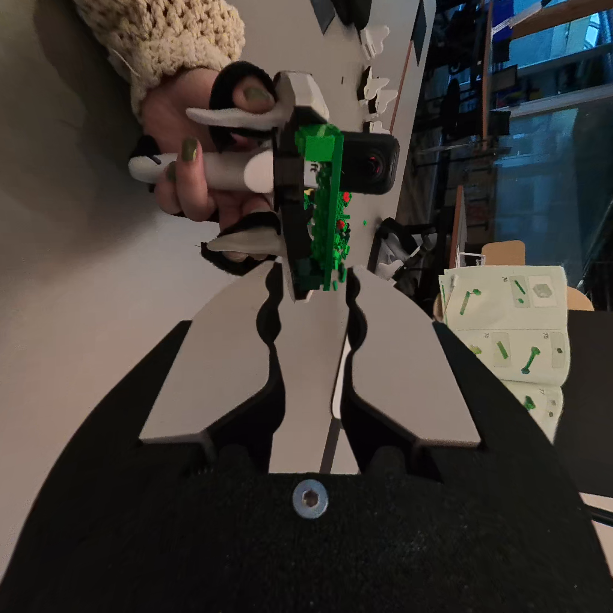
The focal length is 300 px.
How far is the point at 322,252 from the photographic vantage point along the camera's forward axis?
0.445 ft

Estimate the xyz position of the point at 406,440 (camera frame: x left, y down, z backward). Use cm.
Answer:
(-2.1, 2.7, -6.4)

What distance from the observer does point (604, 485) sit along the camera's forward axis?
0.471m

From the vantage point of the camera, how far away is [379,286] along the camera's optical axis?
0.358 feet

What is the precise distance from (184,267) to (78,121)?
0.400ft

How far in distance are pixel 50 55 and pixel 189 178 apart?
0.117m

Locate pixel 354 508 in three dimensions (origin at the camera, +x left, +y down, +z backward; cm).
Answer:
(-0.8, 3.2, -5.0)

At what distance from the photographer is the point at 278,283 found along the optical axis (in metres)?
0.124

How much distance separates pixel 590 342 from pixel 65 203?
66.7 centimetres

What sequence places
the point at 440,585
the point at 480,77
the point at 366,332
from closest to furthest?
the point at 440,585 < the point at 366,332 < the point at 480,77

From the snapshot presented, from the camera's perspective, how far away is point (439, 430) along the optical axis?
6.5 centimetres

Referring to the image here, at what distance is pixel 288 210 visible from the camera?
7.33 inches

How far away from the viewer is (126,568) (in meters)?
0.045

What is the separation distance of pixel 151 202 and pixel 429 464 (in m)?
0.261

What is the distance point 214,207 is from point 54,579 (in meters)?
0.194

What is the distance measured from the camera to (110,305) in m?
0.224

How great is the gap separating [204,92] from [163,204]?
7.5 centimetres

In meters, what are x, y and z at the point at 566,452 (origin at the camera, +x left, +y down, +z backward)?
(-0.412, 0.228, -0.483)

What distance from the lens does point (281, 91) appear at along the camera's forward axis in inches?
5.25

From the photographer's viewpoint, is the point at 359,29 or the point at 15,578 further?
the point at 359,29

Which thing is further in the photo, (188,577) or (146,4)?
(146,4)

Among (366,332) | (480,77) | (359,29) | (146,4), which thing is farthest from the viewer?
(480,77)

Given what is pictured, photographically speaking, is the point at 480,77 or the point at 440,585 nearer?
the point at 440,585
